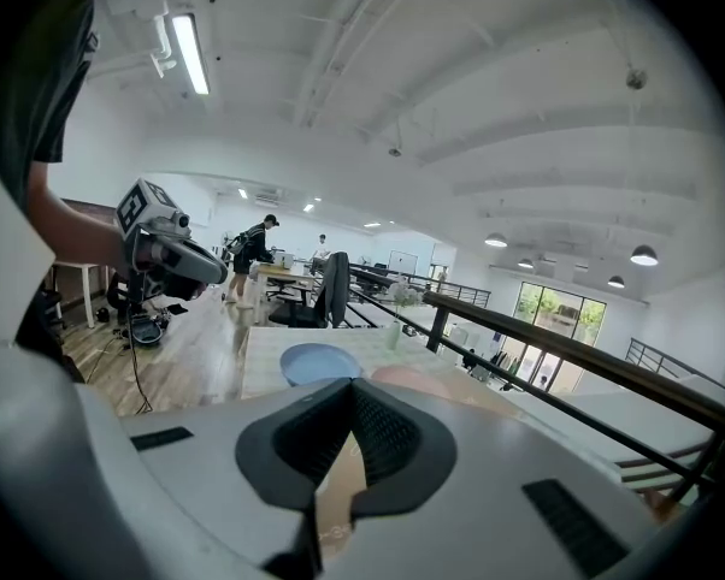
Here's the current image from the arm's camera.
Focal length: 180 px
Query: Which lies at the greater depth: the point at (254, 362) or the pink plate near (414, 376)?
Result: The pink plate near (414, 376)
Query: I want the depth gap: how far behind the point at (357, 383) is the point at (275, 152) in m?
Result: 2.56 meters
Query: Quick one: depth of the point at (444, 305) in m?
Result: 0.92 meters
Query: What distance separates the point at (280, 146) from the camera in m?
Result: 2.64 meters
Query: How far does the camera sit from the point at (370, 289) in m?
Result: 4.64 meters
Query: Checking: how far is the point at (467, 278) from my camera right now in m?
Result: 5.60 meters
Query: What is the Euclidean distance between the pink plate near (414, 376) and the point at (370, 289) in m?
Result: 4.03 meters
